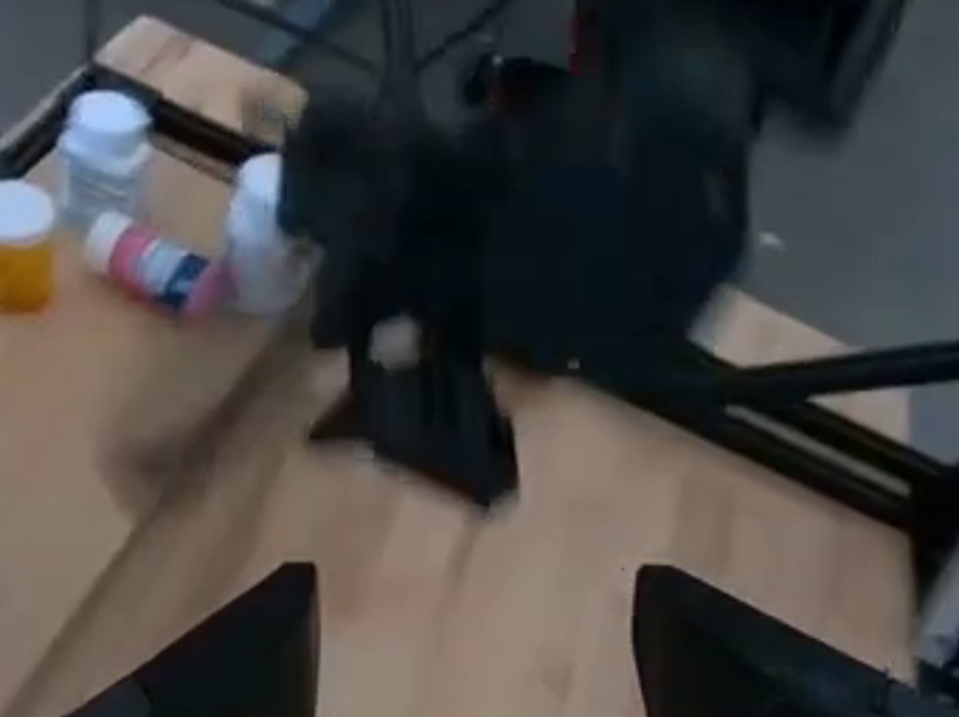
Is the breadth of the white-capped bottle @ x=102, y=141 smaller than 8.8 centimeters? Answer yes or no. Yes
